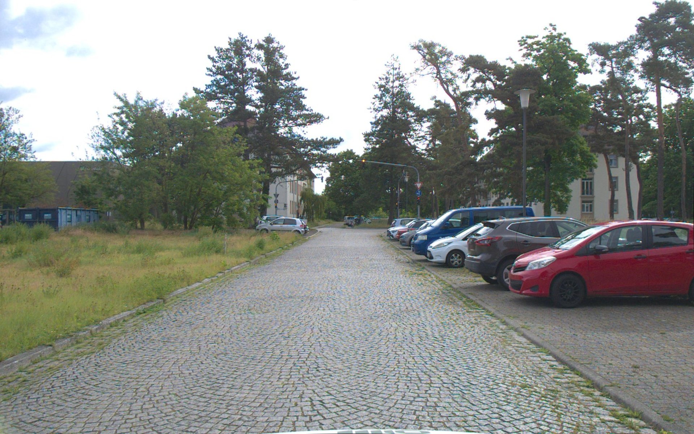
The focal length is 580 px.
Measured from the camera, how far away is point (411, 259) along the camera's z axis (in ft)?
77.8

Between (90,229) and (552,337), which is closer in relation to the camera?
(552,337)

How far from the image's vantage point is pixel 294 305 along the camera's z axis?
1054cm

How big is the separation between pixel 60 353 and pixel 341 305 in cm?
465

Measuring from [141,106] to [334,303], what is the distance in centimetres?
3732

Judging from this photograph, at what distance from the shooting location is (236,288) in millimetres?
13243

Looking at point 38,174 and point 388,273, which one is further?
point 38,174

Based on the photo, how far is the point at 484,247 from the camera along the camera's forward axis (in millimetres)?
13412

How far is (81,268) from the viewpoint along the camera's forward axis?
16.5 m

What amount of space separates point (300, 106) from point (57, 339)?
5937cm

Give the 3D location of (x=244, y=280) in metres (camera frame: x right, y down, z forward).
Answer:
(-2.84, 1.67, 15.27)

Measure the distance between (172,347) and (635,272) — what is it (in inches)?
315

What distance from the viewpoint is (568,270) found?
10.6 metres

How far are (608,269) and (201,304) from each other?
743cm

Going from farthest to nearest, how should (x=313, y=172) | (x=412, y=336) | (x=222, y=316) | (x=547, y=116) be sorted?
(x=313, y=172)
(x=547, y=116)
(x=222, y=316)
(x=412, y=336)

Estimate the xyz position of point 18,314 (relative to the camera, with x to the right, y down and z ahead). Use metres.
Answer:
(-5.25, 1.52, 9.18)

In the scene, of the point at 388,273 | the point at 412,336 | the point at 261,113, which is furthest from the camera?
the point at 261,113

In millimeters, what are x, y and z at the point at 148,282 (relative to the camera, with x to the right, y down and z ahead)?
(-4253, 1369, 12168)

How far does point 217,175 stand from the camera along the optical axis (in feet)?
150

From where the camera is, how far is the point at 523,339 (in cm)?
801

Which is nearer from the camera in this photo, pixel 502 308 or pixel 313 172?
pixel 502 308

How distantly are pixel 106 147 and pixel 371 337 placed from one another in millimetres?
41928

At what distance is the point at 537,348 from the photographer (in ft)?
24.1
